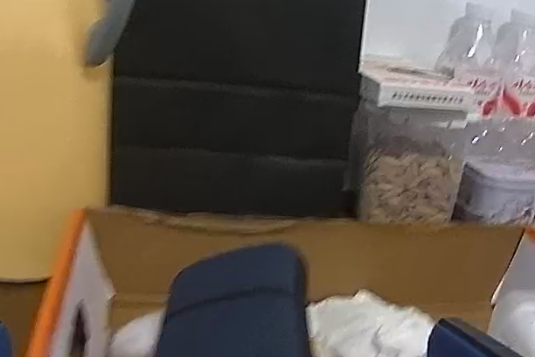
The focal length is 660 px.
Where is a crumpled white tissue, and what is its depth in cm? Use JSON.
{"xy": [370, 332], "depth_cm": 38.2}
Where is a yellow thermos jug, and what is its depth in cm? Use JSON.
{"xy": [24, 104], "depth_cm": 42.5}
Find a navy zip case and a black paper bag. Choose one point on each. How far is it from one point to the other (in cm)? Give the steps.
Navy zip case: pixel (234, 340), depth ~ 26.3 cm
Black paper bag: pixel (243, 34), depth ~ 57.6 cm
Offset in the image plane ~ 18.8 cm
Depth offset = 57.6 - 26.3 = 31.3 cm
Straight-line distance = sqrt(offset in the image plane**2 + depth offset**2) = sqrt(18.8**2 + 31.3**2) = 36.5 cm
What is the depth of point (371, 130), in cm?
59.9
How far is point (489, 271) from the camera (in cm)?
46.2
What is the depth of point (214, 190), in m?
0.605
